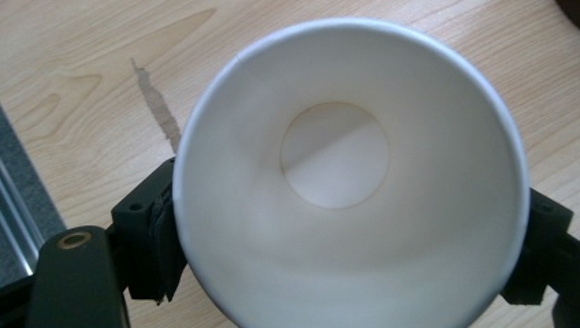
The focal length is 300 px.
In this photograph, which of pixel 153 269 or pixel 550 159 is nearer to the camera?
pixel 153 269

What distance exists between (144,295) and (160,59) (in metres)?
0.13

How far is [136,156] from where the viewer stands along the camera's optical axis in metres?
0.16

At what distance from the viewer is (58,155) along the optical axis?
15.8cm

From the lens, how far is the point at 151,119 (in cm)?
15.9

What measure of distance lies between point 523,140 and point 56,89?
25.2cm

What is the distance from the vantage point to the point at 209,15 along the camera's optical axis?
0.16 metres

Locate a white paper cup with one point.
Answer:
[349,179]

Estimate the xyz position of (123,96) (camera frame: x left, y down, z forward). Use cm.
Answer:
(9.0, -3.7, 15.9)

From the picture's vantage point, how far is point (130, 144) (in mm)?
158

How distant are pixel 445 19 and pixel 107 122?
19.1cm

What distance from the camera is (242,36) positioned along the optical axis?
0.527 ft

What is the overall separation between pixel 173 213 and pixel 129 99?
0.12 metres

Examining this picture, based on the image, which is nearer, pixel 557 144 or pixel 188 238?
pixel 188 238

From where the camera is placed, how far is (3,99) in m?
0.16

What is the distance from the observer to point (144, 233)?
6.1 cm

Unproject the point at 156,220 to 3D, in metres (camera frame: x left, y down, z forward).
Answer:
(0.029, 0.012, 0.063)

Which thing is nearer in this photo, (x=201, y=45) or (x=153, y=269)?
(x=153, y=269)
